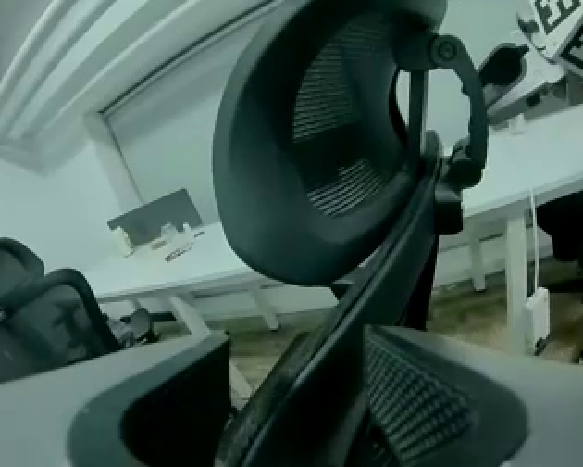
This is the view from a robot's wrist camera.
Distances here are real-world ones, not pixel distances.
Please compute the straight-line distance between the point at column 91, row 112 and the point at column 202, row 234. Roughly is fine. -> 1.3 metres
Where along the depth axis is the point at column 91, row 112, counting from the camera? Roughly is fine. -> 1.6 metres
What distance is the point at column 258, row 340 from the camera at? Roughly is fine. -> 1.7 metres
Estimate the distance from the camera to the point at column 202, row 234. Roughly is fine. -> 1.4 metres
